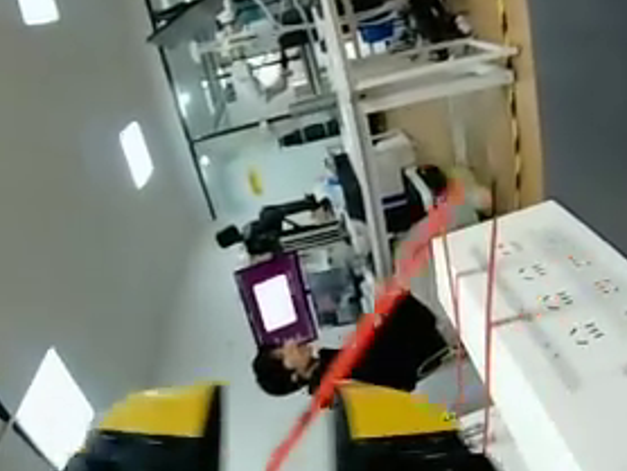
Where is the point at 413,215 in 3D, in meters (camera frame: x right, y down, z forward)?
(0.710, -0.135, 3.315)

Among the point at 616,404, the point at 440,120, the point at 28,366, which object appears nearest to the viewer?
the point at 616,404

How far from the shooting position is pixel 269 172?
614.1 centimetres

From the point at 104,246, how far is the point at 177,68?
9.733 ft

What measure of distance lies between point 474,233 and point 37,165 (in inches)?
122.06

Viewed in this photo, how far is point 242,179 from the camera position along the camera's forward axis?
6.178 meters

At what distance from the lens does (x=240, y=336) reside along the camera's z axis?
13.723ft

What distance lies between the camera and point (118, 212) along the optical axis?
3.915 metres

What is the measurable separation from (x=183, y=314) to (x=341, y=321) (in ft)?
8.159

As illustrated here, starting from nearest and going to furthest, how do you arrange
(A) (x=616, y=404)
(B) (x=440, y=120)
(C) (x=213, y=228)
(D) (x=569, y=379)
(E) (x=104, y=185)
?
(A) (x=616, y=404) < (D) (x=569, y=379) < (B) (x=440, y=120) < (E) (x=104, y=185) < (C) (x=213, y=228)

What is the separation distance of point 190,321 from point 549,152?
4565 mm

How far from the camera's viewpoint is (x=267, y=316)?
2640 millimetres

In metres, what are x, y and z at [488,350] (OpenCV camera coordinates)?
(0.105, 0.071, 0.268)

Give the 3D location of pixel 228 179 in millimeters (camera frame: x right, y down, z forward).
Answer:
(-1113, -737, 6173)

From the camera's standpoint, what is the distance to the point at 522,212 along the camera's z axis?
1.140ft

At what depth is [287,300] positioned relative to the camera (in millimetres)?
2649

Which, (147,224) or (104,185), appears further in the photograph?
(147,224)

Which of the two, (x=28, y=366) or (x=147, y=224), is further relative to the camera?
(x=147, y=224)

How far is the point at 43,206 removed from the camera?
2744mm

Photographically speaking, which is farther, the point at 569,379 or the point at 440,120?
the point at 440,120

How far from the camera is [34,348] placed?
2330 millimetres

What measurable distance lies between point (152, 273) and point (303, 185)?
2494 millimetres

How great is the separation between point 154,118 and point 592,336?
18.844 feet
